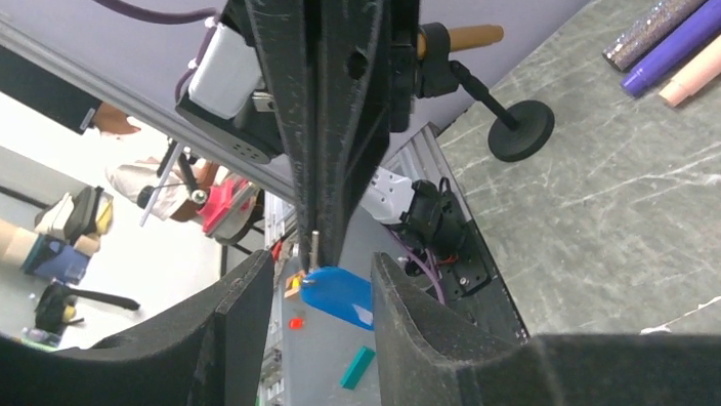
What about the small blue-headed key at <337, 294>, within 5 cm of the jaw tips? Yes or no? Yes.
